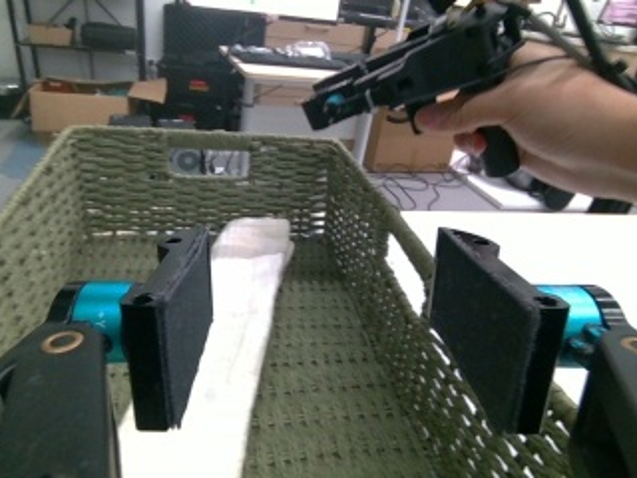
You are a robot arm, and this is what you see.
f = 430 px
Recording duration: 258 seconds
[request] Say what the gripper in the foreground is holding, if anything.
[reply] The gripper's jaws are open and don't appear to be holding anything.
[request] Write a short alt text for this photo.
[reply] A gripper's view into a green woven basket with a white cloth inside, while a hand holds a black device nearby in a cluttered room.
[request] how far is the towel seen at <249, 289> from the surface at <94, 208> in real life
[reply] 18.5 cm
[request] Along the viewing direction, how far away is the surface at <94, 208>?
[reply] 41.2 cm
[request] What's the distance to the surface at <146, 92> from the camera position?
[reply] 246.5 cm
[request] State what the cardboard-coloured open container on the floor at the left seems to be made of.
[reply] It seems to be made of brown cardboard.
[request] Which sits further from the lens, the towel seen at <249, 289> or the surface at <202, 26>?
[reply] The surface at <202, 26>
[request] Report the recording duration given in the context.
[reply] The recording duration is 258 seconds.
